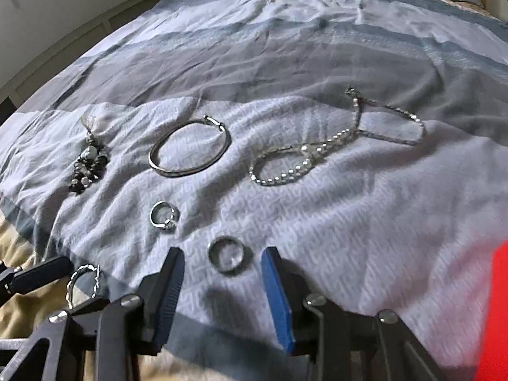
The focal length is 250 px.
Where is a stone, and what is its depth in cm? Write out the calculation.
Location: (165, 218)
Edges: (159, 229), (169, 202)
Size in the image = √((169 − 159)² + (229 − 202)²) = 29 px
Actual size ≈ 2.0 cm
Depth = focal length × actual size ÷ size in the image = 250 × 2.0 ÷ 29 = 17.2 cm
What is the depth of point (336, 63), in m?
0.23
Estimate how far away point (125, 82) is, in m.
0.33
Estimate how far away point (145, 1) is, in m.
1.40
